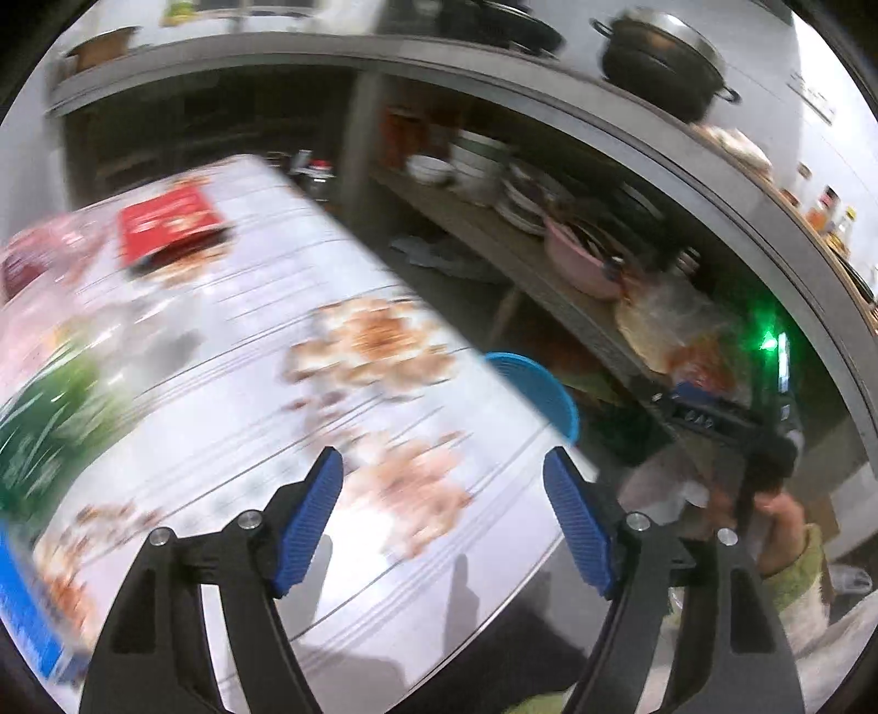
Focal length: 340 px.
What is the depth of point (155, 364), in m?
0.195
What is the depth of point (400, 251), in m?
1.231
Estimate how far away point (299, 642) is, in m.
0.124
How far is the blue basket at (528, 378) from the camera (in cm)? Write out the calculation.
True size ≈ 22.5 cm
Edge pixels: (504, 352), (579, 426)
Apparent size = √((579 − 504)² + (426 − 352)²) = 105 px
Depth = focal length × true size / apparent size = 340 × 22.5 / 105 = 72.9 cm
